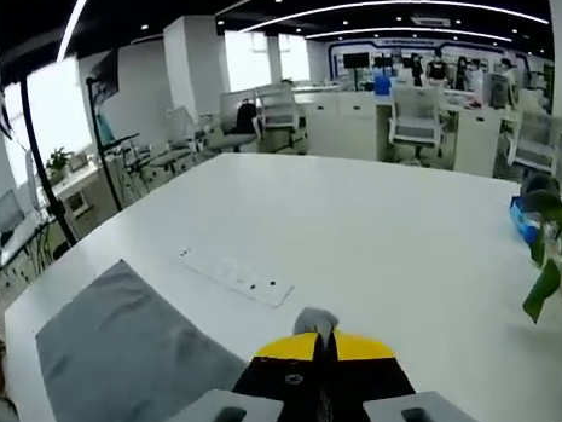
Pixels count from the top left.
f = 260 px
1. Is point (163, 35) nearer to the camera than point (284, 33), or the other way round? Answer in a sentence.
Between point (284, 33) and point (163, 35), the lens is nearest to point (163, 35).
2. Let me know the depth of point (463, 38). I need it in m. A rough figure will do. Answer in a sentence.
The estimated depth of point (463, 38) from the camera is 4.0 m.
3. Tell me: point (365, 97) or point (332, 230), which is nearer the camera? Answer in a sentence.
Checking point (365, 97) against point (332, 230), the one with less depth is point (332, 230).
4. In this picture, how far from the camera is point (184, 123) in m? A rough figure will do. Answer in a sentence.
Point (184, 123) lies at roughly 3.1 m from the camera.
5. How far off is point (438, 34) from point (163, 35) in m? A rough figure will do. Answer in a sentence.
Measured in 3D, the distance from point (163, 35) to point (438, 34) is 6.2 m.
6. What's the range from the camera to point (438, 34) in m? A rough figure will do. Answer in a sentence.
The depth of point (438, 34) is 4.3 m.
